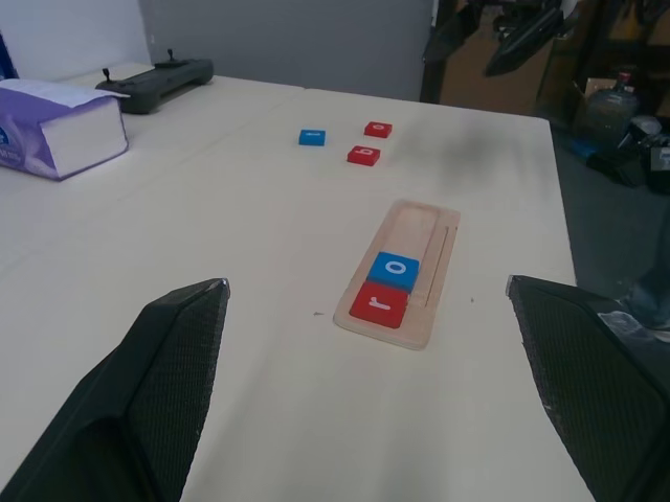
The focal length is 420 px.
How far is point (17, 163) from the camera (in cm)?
46.0
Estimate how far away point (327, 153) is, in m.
0.509
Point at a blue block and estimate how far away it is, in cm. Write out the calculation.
Position in the image: (394, 271)
Opposite edges: (373, 263), (416, 277)
Span in pixels = sqrt((416 - 373)^2 + (277 - 263)^2) = 45 px
Actual span: about 3.4 cm
Distance = focal length * actual span / span in pixels = 420 * 3.4 / 45 = 31.7 cm
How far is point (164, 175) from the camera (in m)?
0.458
